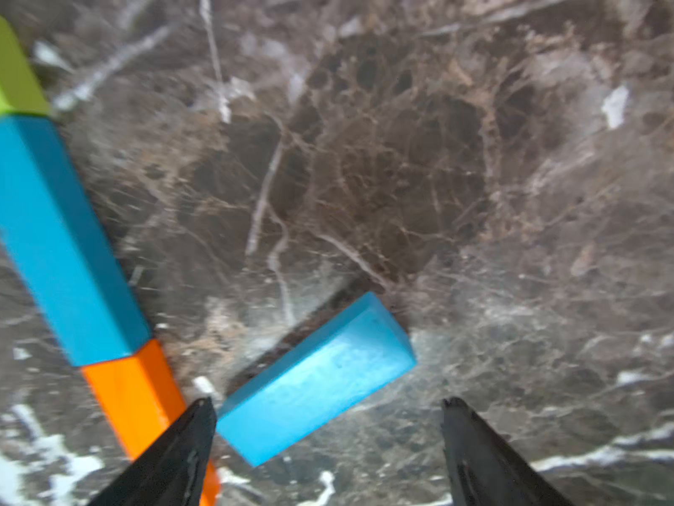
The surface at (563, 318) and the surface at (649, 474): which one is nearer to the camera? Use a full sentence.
Comparing the surface at (563, 318) with the surface at (649, 474), the nearer to the camera is the surface at (563, 318).
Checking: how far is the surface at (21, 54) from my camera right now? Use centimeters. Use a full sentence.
In camera coordinates, the surface at (21, 54) has a depth of 9.5 centimeters.
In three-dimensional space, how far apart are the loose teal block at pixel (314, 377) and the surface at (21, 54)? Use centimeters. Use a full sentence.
distance from the loose teal block at pixel (314, 377) to the surface at (21, 54) is roughly 15.1 centimeters
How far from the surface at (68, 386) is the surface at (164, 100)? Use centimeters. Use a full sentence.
The 3D distance between the surface at (164, 100) and the surface at (68, 386) comes to 14.5 centimeters.
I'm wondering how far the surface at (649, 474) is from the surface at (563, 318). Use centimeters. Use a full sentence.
The segment joining the surface at (563, 318) and the surface at (649, 474) has a length of 9.2 centimeters.
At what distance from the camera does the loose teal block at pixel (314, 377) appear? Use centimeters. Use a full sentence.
In this image, the depth of the loose teal block at pixel (314, 377) is roughly 11.1 centimeters.
